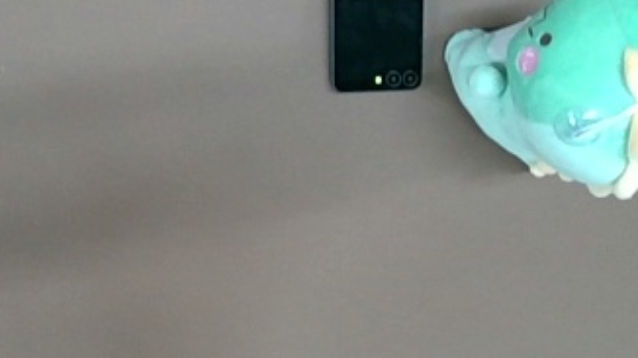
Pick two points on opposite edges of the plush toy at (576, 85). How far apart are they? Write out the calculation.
Physical size ≈ 12.4 cm
Opposite edges: (546, 8), (620, 198)
Size in pixels = √((620 - 546)² + (198 - 8)²) = 204 px
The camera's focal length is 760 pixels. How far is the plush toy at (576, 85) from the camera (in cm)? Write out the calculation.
Distance = focal length × physical size / size in pixels = 760 × 12.4 / 204 = 46.2 cm
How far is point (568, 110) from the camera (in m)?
0.44
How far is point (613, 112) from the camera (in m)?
0.43
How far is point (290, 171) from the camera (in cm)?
62.6
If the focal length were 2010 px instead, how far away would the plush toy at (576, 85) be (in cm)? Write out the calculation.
Distance = focal length × physical size / size in pixels = 2010 × 12.4 / 204 = 122.2 cm
